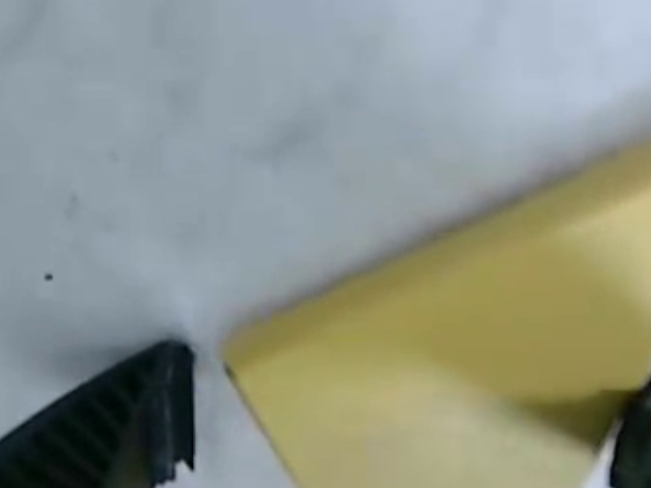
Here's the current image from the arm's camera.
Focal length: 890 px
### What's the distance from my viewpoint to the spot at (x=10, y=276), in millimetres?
128 mm

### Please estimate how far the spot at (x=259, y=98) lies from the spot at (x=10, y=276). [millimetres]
46 mm

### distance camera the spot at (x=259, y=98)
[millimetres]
121 mm

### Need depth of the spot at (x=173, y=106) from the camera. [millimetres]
120 mm

